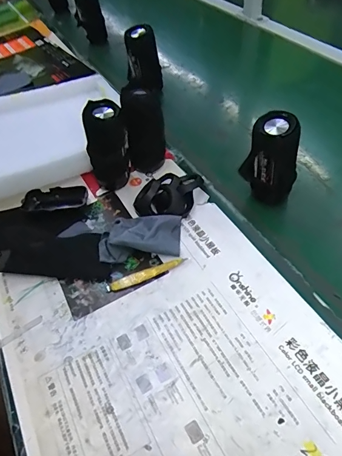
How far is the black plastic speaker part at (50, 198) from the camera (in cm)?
62.2
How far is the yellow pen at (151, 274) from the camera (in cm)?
51.8
